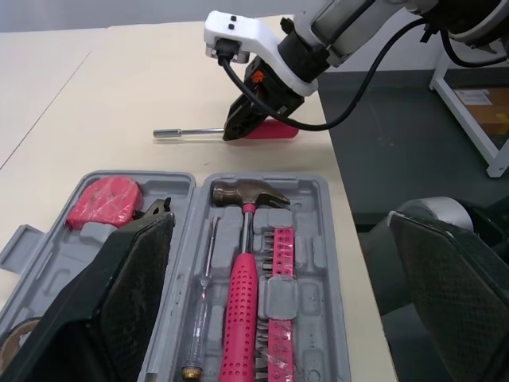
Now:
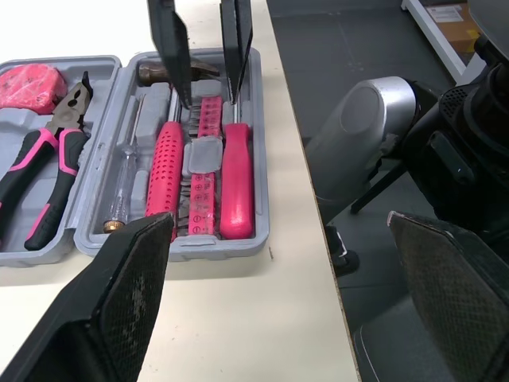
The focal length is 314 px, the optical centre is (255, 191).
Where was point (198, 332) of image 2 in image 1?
out of view
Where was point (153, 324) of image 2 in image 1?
on the gripper
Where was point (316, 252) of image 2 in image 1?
out of view
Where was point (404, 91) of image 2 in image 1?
[461, 216]
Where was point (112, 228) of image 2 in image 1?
[191, 375]
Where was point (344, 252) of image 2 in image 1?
hidden
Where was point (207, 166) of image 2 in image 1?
[284, 312]
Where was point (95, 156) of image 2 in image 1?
[175, 288]
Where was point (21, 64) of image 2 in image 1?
[106, 176]
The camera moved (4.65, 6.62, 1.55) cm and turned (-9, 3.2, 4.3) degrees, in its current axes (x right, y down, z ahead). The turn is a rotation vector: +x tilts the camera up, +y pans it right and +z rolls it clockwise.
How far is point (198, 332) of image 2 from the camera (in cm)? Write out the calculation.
Same point in image 1: out of view, so can't triangulate
Estimated depth ~ 17.4 cm
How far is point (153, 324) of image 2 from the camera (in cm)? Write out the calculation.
Same point in image 1: it moves with the camera, so can't triangulate
Estimated depth ~ 8.0 cm
